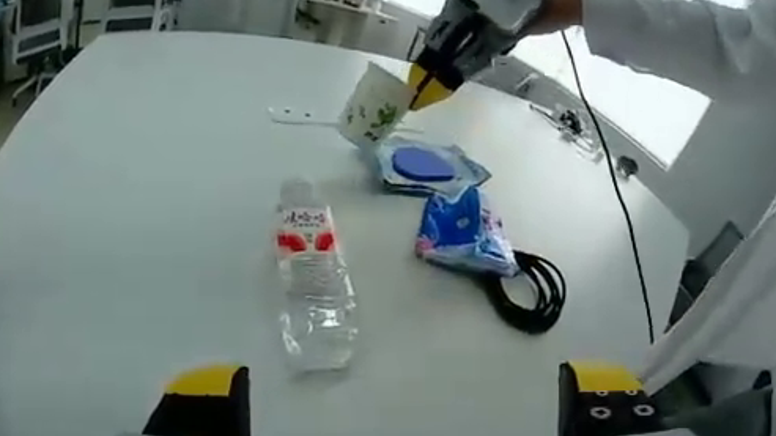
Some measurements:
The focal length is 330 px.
Cutting away the image from the top down, is the blue tissue pack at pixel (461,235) gone before the paper cup?
no
Sweeping a ruler's edge bottom-to-top across the picture, which object does it meet first, the paper cup or the blue tissue pack?
the blue tissue pack
